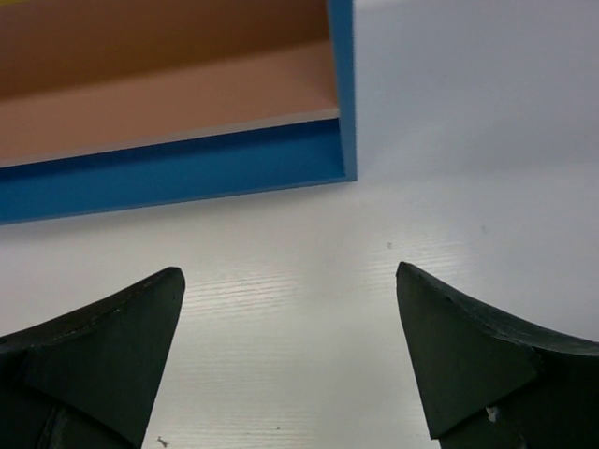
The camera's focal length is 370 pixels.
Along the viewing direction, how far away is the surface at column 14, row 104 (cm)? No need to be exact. About 29 cm.
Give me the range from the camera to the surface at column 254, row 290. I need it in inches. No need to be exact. About 15 in.
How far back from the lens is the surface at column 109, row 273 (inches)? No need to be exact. About 16 in.
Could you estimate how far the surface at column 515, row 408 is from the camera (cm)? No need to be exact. About 7 cm.
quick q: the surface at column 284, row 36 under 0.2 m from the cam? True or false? False.
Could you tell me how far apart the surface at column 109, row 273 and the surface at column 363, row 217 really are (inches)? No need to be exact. About 11 in.
